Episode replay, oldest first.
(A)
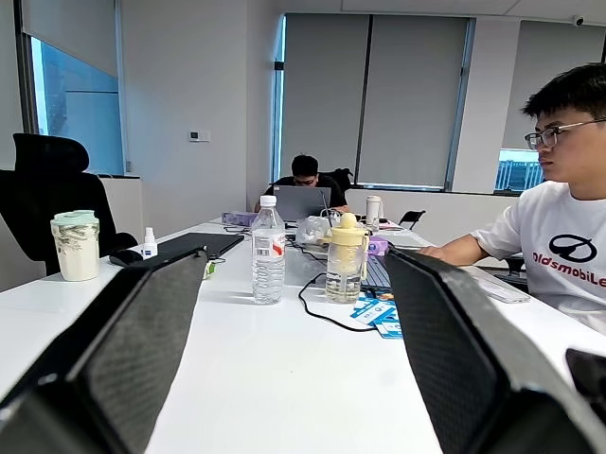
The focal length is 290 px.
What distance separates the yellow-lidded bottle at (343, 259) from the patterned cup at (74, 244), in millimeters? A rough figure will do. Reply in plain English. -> Just about 623 mm.
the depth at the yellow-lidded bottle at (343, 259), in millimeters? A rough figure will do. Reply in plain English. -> The depth is 653 mm.
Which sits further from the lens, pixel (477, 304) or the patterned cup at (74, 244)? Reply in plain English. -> Looks like the patterned cup at (74, 244).
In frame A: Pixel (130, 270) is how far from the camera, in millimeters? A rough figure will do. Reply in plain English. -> It's roughly 69 mm from the lens.
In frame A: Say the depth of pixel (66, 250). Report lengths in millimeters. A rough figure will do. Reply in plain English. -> Estimated at 663 mm.
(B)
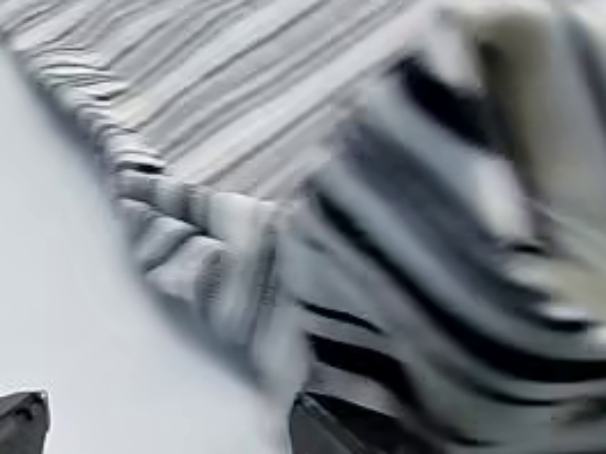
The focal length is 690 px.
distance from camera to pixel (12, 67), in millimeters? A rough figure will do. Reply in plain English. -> Pixel (12, 67) sits about 286 mm away.
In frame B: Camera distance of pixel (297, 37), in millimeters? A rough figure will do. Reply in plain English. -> It's about 225 mm away.
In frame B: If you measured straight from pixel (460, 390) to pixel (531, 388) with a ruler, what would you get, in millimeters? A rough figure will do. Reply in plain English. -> That's roughly 8 mm.
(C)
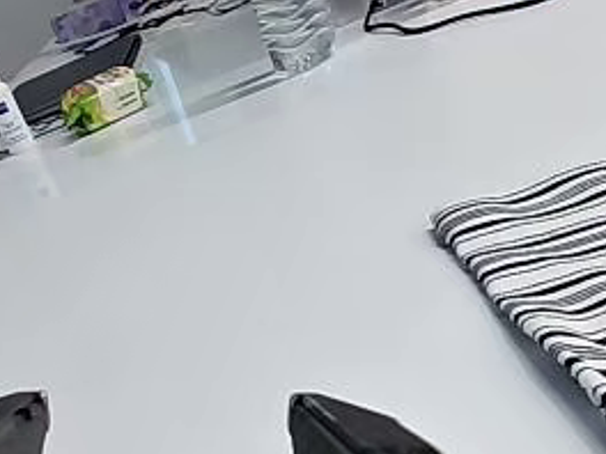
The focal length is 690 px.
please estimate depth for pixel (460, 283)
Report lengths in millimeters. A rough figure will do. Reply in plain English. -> That's 312 mm.
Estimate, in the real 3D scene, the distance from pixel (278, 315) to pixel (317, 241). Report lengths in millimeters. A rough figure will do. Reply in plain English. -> approx 71 mm
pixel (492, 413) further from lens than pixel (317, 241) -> no
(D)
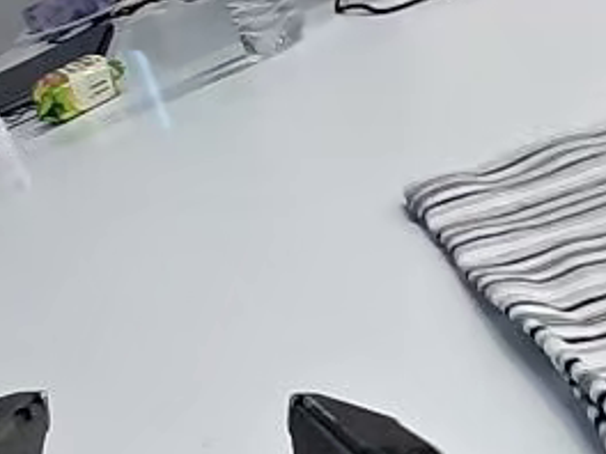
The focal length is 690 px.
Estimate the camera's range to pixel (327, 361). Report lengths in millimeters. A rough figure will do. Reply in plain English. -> Approximately 274 mm.
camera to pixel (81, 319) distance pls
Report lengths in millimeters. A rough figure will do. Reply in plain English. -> Maybe 375 mm.
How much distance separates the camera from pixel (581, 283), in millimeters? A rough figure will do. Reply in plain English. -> That's 266 mm.
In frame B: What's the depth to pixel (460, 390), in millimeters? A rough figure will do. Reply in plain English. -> Roughly 85 mm.
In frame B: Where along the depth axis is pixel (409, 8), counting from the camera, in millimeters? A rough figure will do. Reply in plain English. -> That's 217 mm.
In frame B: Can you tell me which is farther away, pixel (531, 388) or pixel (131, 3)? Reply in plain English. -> I think pixel (131, 3).
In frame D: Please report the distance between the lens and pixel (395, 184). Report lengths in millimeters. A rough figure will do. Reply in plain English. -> That's 393 mm.
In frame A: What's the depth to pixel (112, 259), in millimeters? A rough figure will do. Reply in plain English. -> About 840 mm.
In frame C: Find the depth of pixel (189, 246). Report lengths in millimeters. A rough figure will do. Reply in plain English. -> I'd estimate 442 mm.
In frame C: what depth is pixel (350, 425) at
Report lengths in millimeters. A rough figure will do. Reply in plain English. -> 79 mm, roughly.
